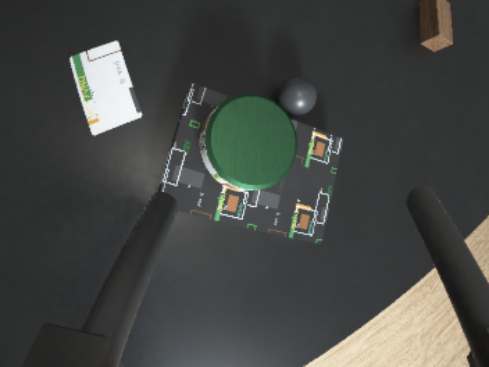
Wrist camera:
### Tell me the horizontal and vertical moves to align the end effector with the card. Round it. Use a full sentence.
In the plane at right angles to the fingers, the tool must move to align with the card by 7 in to the left and 0 in up.

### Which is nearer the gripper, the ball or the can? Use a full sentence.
Given the can and the ball, the closer one to the gripper is the can.

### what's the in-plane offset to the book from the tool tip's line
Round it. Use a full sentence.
Centering the claw on the book means moving it 1 in to the left and 4 in down.

